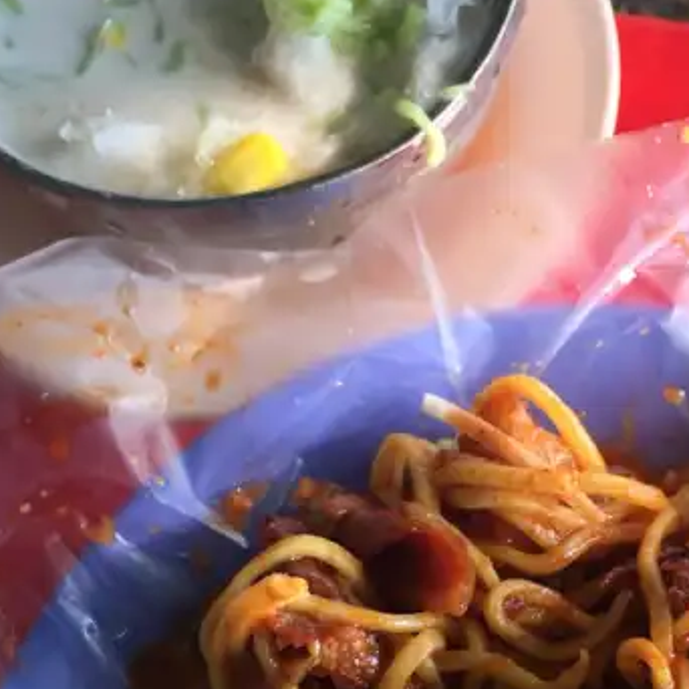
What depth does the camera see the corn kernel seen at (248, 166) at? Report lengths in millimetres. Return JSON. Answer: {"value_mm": 363}
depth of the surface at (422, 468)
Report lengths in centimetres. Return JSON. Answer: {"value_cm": 35.6}
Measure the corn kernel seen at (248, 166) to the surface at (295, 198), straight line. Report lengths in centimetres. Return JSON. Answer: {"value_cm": 1.8}
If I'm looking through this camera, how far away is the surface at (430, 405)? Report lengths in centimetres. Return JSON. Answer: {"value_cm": 35.5}
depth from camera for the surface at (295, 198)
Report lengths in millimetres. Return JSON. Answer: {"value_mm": 349}
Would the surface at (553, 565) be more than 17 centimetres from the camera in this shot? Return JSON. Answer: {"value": true}
